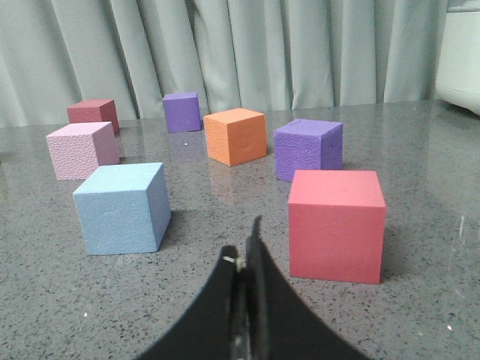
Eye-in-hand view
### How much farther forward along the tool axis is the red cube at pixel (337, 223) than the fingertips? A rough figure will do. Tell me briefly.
Something like 12cm.

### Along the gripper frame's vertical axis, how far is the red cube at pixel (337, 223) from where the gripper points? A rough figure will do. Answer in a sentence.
It's 5cm down in the gripper's frame.

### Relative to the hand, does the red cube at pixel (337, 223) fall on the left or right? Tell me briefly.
Right, as far as I can tell.

